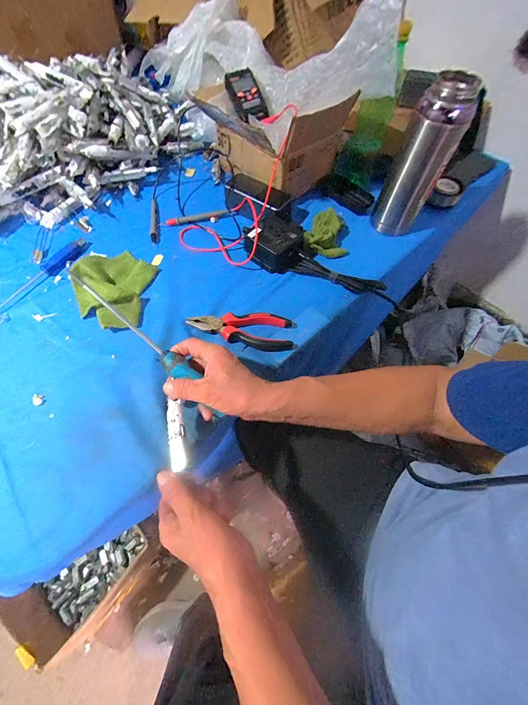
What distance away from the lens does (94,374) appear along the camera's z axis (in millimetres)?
410

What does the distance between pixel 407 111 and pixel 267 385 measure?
0.71 meters

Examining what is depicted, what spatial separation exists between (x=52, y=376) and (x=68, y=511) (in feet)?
0.60

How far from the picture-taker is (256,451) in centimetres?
59.0

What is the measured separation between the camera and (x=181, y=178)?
62.5 cm

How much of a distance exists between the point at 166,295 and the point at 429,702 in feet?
1.81

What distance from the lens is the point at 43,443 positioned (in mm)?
365

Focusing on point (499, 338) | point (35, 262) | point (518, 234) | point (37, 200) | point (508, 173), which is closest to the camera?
point (35, 262)

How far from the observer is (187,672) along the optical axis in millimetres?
440

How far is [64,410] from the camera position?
38.5cm

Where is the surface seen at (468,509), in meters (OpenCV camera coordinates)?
(0.204, 0.158, 0.300)

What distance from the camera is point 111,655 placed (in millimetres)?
723

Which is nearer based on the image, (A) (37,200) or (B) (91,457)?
(B) (91,457)

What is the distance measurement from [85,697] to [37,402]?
83.9 centimetres

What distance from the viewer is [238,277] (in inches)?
19.98

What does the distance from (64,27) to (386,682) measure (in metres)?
1.41

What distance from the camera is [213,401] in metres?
0.32

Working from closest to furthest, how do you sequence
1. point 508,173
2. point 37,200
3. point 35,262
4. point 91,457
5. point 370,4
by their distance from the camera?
point 91,457 → point 370,4 → point 35,262 → point 37,200 → point 508,173

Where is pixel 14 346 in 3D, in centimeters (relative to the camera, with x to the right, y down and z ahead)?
(-37.5, -0.8, 42.6)

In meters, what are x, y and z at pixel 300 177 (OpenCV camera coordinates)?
(0.069, -0.336, 0.570)

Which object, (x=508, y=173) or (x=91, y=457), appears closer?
(x=91, y=457)

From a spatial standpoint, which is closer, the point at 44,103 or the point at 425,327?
the point at 44,103

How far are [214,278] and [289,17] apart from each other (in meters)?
0.56
